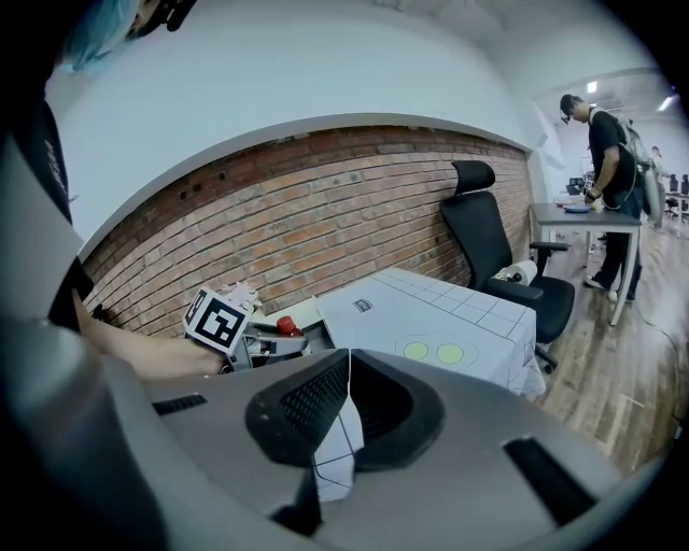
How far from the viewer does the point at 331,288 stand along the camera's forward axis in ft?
2.389

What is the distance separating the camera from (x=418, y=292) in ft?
1.578

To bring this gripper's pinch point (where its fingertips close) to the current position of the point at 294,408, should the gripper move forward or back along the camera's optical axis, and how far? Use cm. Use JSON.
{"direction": "back", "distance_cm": 5.4}

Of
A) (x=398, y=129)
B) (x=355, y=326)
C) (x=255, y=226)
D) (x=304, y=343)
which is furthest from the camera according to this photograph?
(x=398, y=129)

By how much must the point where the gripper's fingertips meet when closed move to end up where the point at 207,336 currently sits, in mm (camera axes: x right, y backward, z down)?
(-176, -60, 31)

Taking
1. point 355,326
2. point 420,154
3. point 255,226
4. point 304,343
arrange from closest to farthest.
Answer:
point 304,343
point 355,326
point 255,226
point 420,154

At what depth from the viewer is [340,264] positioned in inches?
28.40

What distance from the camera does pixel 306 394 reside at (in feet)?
0.194

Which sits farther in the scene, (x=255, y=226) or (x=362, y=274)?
(x=362, y=274)

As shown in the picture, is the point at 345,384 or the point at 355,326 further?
the point at 355,326

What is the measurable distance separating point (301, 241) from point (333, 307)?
0.301 m

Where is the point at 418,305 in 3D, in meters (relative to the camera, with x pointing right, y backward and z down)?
(0.194, -0.418, 0.089)

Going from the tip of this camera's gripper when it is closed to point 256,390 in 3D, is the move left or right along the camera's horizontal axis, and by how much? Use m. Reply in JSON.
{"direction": "left", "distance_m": 0.028}

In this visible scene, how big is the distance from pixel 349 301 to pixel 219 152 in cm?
74.5

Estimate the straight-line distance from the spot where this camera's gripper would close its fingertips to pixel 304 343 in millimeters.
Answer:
199

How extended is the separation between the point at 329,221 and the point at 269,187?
0.287m

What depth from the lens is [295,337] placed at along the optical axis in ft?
0.875

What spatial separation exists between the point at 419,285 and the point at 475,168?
0.752m

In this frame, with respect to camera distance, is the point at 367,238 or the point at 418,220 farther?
the point at 418,220

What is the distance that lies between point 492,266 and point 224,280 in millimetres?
1354

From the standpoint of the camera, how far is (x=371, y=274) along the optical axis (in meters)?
0.769

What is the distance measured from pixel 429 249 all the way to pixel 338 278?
1.736 feet

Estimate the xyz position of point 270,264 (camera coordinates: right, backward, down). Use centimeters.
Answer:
(-31.5, -63.8, -3.4)

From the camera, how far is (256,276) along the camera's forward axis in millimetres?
629

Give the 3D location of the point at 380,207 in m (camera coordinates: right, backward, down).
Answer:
(0.158, -0.727, -0.307)

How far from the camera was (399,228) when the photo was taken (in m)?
0.773

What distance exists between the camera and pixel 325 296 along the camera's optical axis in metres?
0.692
